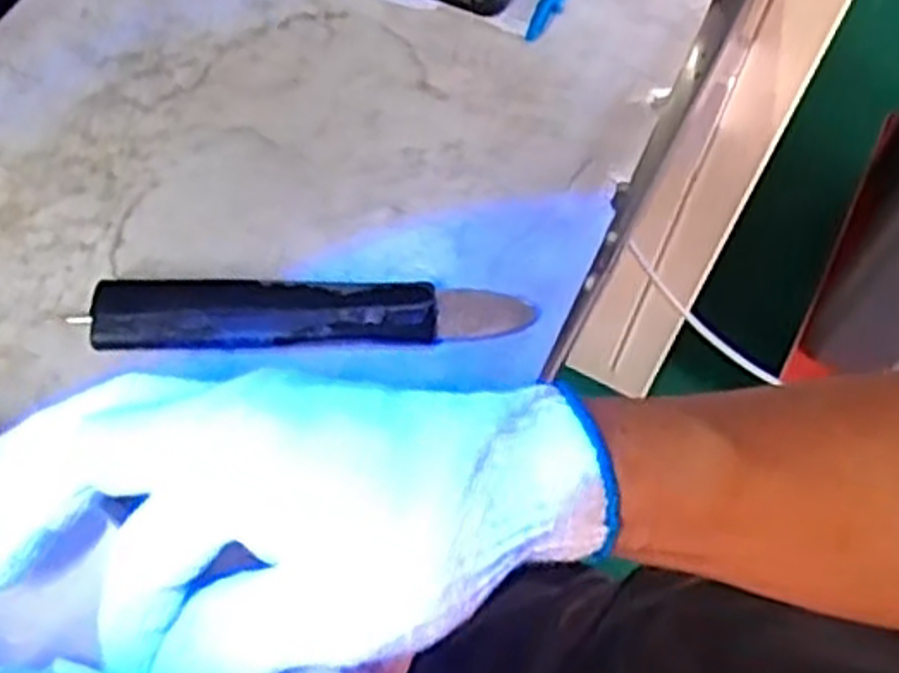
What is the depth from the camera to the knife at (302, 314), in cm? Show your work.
Edge pixels: (71, 317), (536, 314)
Actual span across the view ≈ 18.1 cm
Span in the image = sqrt((536 - 71)^2 + (317 - 314)^2) = 465 px
Focal length ≈ 1010 px
Depth = focal length * actual span / span in the image = 1010 * 18.1 / 465 = 39.3 cm
